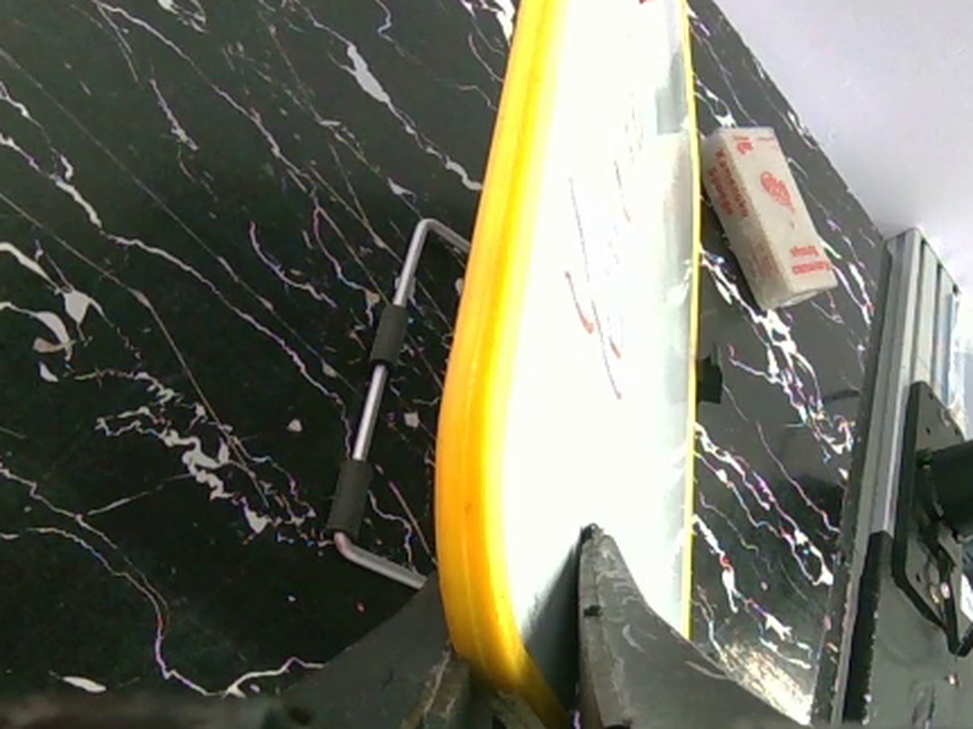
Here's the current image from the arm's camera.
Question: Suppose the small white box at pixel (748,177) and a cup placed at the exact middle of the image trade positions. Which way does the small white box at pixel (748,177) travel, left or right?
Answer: Left.

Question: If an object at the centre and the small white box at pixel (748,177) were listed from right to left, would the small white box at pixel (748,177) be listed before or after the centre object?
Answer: Before.

